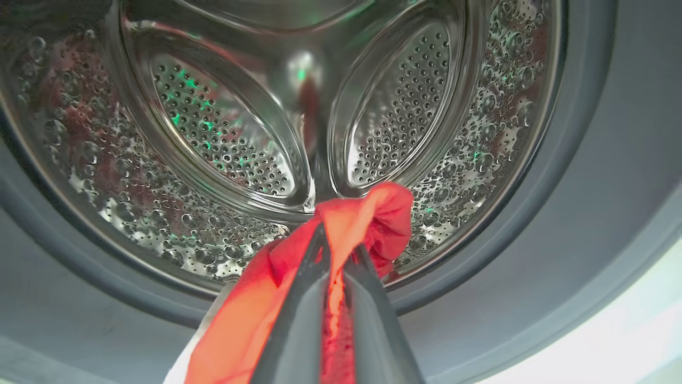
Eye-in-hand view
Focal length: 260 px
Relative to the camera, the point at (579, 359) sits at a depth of 144 mm.
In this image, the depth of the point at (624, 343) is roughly 132 mm.
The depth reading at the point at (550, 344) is 147 mm.
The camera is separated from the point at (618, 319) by 130 mm.
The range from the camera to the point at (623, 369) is 134 mm.
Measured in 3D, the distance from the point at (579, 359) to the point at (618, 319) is 34 mm.
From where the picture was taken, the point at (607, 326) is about 134 mm away.
